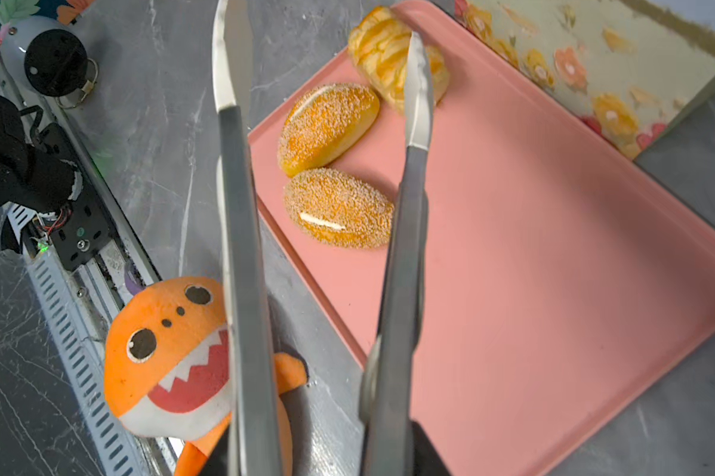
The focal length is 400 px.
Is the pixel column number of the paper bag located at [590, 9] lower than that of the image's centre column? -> no
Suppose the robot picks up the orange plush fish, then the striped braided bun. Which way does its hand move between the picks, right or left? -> right
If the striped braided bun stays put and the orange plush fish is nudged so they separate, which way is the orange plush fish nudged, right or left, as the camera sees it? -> left
